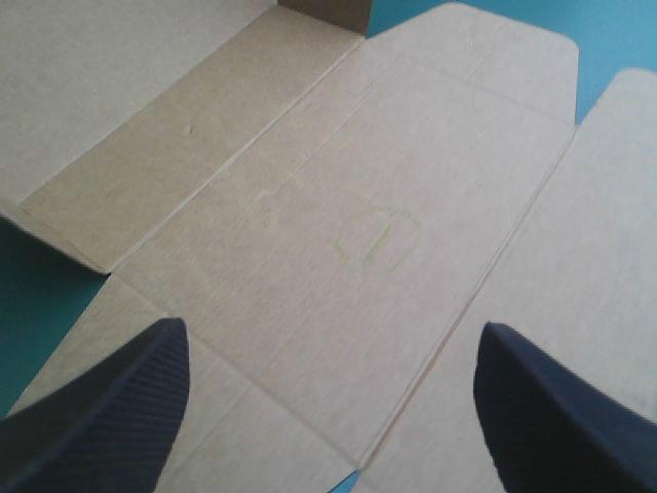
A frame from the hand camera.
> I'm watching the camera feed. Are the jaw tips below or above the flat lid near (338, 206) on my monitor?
below
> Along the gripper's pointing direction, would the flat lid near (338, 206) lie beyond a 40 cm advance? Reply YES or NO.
NO
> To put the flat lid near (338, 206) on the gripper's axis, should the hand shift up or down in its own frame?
down
